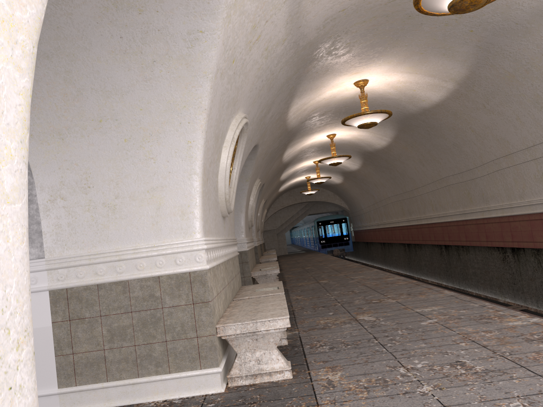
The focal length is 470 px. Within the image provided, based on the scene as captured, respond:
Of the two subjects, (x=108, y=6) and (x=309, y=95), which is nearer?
(x=108, y=6)

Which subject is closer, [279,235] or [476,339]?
[476,339]

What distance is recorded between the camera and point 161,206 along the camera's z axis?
3842 mm

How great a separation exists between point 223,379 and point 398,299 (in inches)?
152

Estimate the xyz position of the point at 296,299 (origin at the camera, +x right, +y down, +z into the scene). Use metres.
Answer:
(0.45, 1.74, 8.48)

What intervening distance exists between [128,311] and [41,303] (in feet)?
2.31

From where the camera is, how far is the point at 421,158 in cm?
1337

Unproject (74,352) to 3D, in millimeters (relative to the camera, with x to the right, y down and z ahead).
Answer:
(-1574, 1193, 3758)

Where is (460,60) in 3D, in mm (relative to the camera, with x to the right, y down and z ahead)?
(3170, -2403, 7908)

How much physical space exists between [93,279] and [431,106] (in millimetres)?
8509

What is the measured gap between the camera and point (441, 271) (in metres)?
14.8

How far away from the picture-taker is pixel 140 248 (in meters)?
3.80

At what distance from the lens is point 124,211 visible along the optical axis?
12.6 feet

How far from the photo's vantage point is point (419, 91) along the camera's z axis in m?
9.70

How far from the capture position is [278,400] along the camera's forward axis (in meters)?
3.36

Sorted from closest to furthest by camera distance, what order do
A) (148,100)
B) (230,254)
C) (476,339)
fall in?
1. (148,100)
2. (476,339)
3. (230,254)

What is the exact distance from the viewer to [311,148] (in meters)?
15.6

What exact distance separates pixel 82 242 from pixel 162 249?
654 mm

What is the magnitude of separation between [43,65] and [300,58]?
12.7 feet

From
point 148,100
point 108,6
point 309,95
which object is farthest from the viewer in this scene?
point 309,95

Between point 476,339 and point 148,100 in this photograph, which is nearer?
point 148,100

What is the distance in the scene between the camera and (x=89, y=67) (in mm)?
3400

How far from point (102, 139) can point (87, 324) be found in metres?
1.49
